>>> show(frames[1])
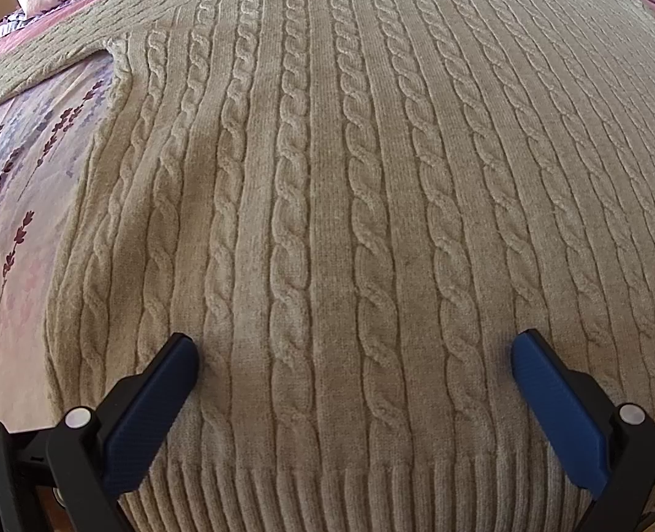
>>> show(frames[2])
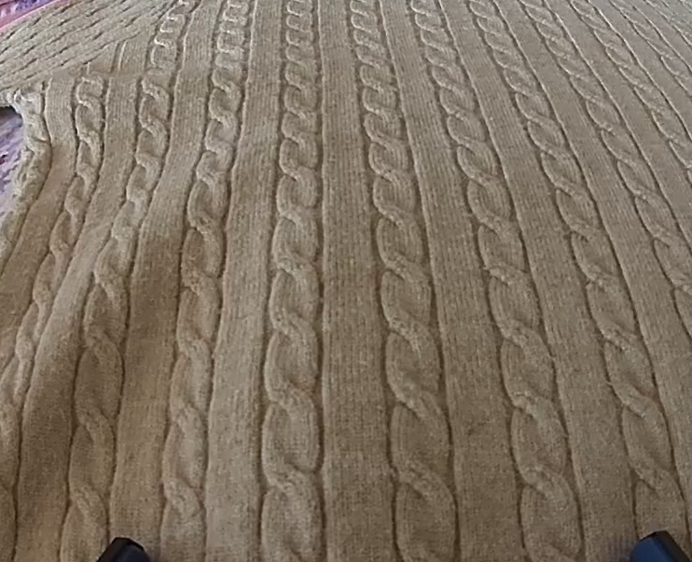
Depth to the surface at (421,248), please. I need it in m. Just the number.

0.143

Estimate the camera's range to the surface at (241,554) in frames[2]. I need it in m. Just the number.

0.098

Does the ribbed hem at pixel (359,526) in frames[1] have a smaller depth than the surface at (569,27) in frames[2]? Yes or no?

yes

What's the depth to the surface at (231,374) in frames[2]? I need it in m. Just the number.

0.124

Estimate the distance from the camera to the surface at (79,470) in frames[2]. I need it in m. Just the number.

0.112

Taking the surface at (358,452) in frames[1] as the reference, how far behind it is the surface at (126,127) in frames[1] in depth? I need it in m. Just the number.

0.056

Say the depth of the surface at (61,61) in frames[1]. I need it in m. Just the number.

0.190

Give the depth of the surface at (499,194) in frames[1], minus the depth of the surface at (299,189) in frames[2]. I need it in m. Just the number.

-0.033

